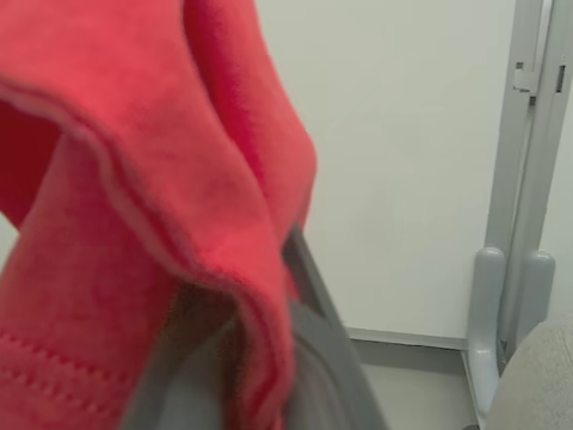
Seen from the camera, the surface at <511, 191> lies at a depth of 83.8 centimetres.
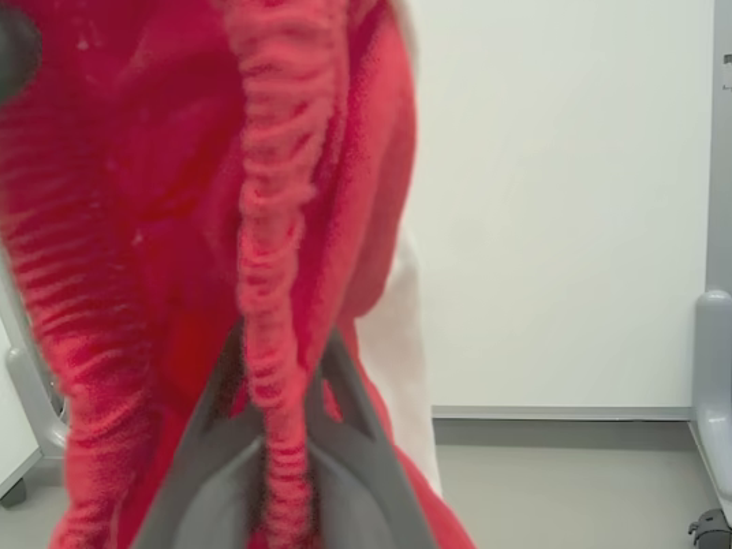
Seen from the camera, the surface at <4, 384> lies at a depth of 91.1 centimetres.
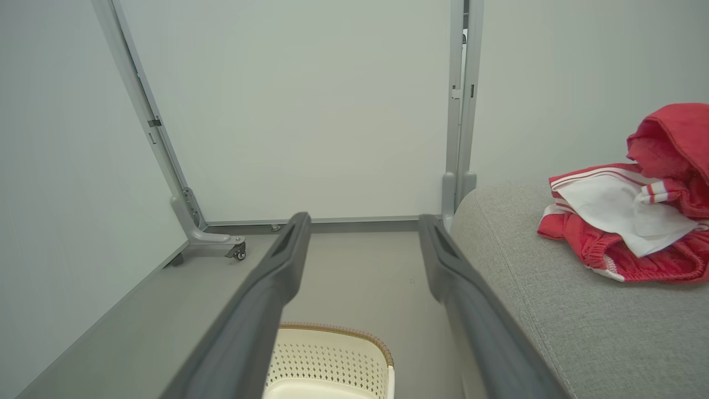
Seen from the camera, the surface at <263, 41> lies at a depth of 77.8 centimetres.
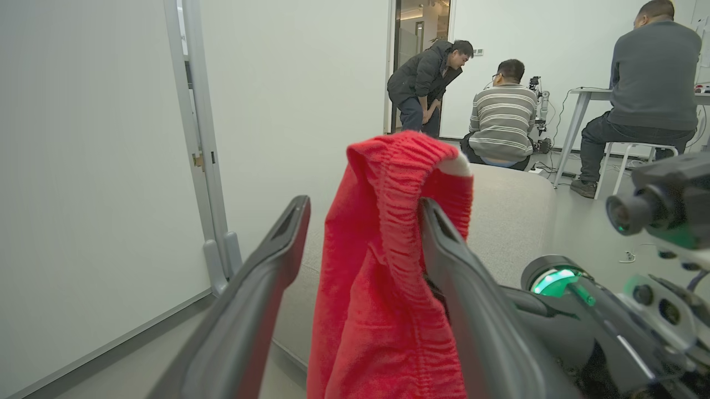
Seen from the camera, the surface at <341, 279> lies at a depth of 12.7 centimetres.
